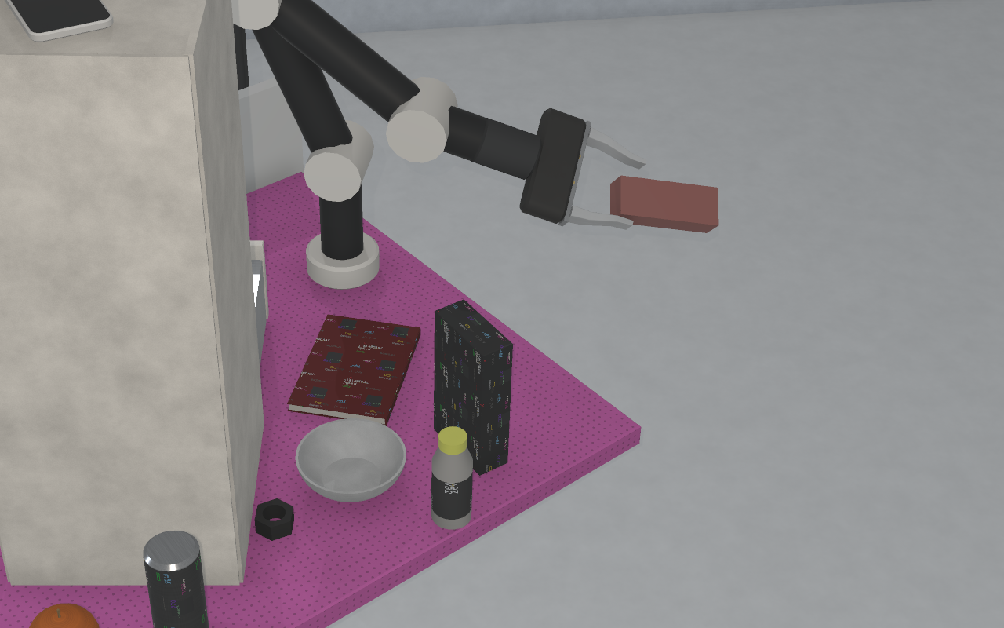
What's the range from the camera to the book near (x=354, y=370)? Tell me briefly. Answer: Relative to the camera, the book near (x=354, y=370) sits at a depth of 1.97 m.
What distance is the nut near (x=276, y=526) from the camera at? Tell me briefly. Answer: The distance from the camera to the nut near (x=276, y=526) is 1.75 m.
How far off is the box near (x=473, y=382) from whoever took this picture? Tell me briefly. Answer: In this image, the depth of the box near (x=473, y=382) is roughly 1.79 m.
